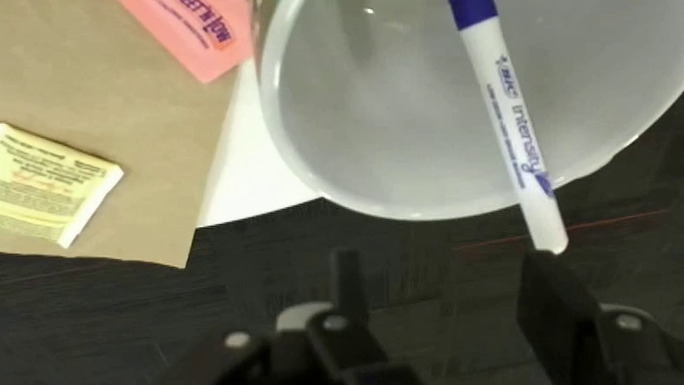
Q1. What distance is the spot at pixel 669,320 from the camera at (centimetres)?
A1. Around 239.1 cm

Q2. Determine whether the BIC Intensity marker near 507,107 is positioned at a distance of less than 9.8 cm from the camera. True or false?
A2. False

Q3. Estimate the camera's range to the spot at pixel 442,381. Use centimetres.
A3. Around 248.7 cm

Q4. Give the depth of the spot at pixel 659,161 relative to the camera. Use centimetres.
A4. Around 165.9 cm

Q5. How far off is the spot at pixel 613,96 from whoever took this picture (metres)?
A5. Around 0.202 m

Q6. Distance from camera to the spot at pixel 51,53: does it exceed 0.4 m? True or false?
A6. False

